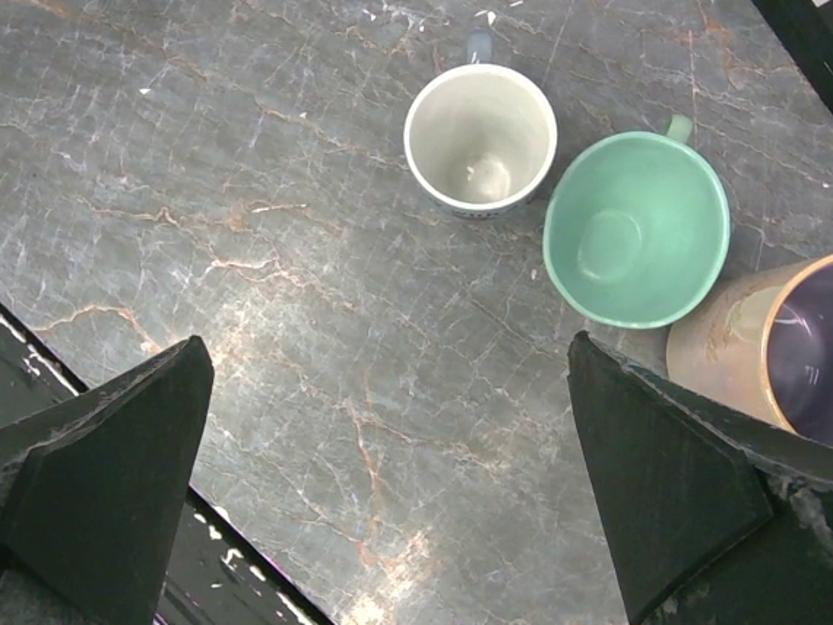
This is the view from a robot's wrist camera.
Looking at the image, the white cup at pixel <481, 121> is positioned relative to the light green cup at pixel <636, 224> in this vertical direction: up.
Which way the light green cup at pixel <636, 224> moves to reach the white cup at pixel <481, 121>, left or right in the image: left.
